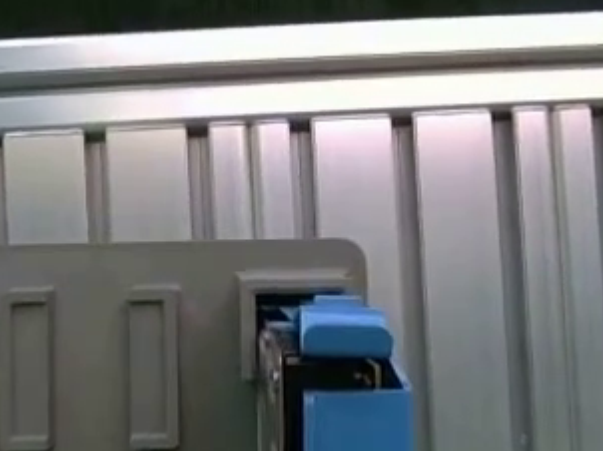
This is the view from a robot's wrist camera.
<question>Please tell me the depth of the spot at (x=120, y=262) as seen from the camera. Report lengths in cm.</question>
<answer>29.3 centimetres</answer>
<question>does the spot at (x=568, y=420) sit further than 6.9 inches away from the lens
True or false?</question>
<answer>true</answer>
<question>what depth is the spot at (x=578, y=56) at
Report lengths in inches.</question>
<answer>12.6 inches</answer>
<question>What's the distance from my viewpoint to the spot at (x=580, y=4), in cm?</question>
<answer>118.8 centimetres</answer>
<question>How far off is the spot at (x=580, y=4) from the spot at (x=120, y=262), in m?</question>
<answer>1.071 metres</answer>
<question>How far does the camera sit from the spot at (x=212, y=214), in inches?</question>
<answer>12.0 inches</answer>
